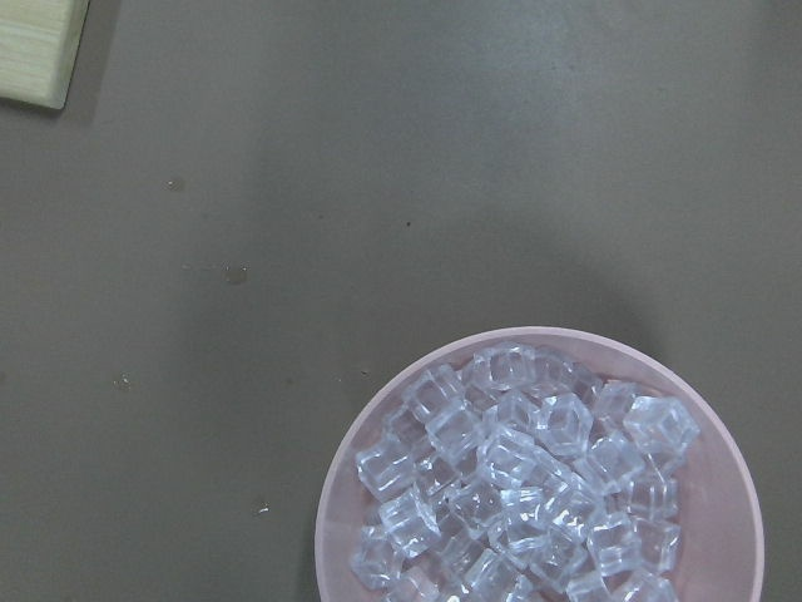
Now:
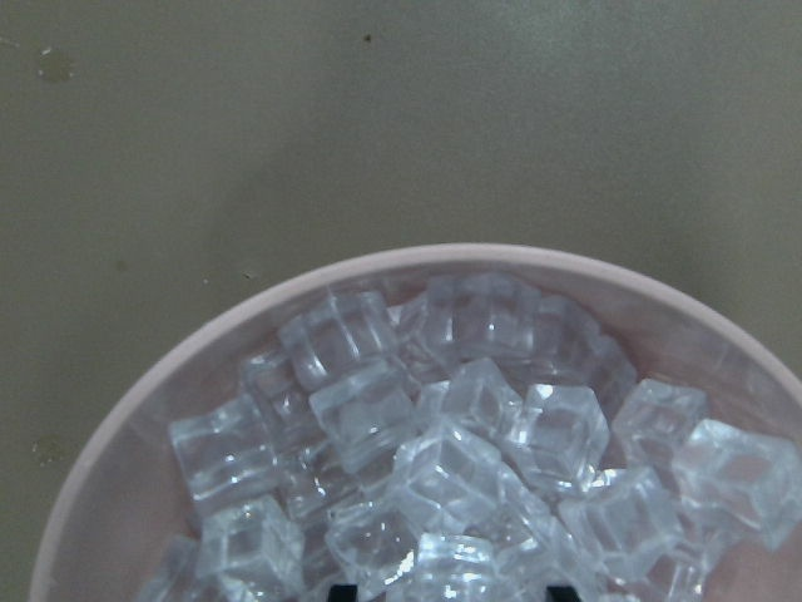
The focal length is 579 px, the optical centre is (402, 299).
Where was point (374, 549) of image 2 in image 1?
[475, 509]
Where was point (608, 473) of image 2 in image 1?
[598, 441]
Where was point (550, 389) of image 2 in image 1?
[554, 399]
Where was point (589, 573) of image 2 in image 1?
[600, 497]
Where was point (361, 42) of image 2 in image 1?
[405, 226]
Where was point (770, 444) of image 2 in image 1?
[668, 401]
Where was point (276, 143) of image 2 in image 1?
[367, 291]
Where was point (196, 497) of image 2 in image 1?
[374, 494]
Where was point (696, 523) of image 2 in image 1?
[649, 456]
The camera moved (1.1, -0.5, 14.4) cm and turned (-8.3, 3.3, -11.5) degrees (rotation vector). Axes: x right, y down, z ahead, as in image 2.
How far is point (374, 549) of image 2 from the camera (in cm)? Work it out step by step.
Same point in image 1: (475, 509)
Lens distortion: small
Without the rotation = (475, 509) rotated by (8.3, -3.3, 11.5) degrees = (406, 425)
Shift in y = 425 − 549 = -124 px
Pixels from centre = 425 − 299 = 126 px
Depth = (focal length × move down − pixels from centre × move ahead) ÷ shift = (579 × (-0.5) − 126 × 14.4) ÷ (-124) = (-289.5 − 1814.4) ÷ (-124) = -2103.9 ÷ (-124) = 17.0 cm
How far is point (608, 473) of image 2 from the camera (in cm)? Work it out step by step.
Same point in image 1: (598, 441)
Lens distortion: small
Without the rotation = (598, 441) rotated by (8.3, -3.3, 11.5) degrees = (534, 385)
Shift in y = 385 − 473 = -88 px
Pixels from centre = 385 − 299 = 86 px
Depth = (focal length × move down − pixels from centre × move ahead) ÷ shift = (579 × (-0.5) − 86 × 14.4) ÷ (-88) = (-289.5 − 1238.4) ÷ (-88) = -1527.9 ÷ (-88) = 17.4 cm
